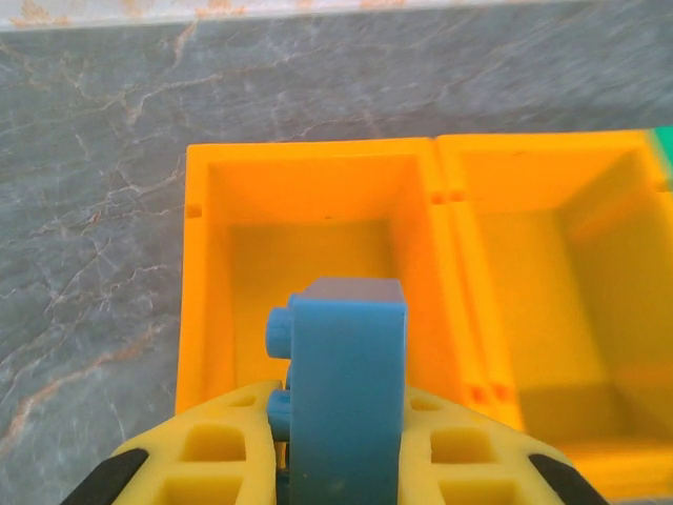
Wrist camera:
**Question:** I need to know if the blue brick near (347, 389) is closer than 1.5 inches to the camera.
**Answer:** No

**Question:** checking depth order, pixel (161, 235) or pixel (204, 199) nearer the camera?
**Answer:** Pixel (204, 199)

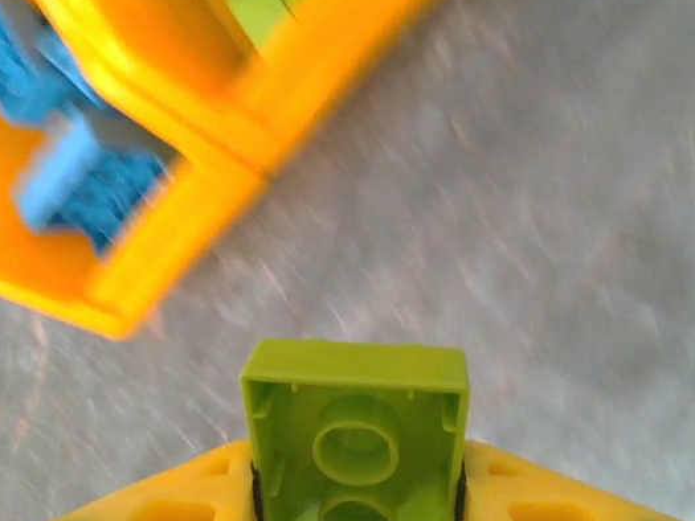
**Question:** I need to know if the lime-filled bin near (319, 68) is closer than 10 inches to the camera.
**Answer:** Yes

**Question:** checking depth order, pixel (564, 85) or pixel (203, 466) nearer the camera?
**Answer:** Pixel (203, 466)

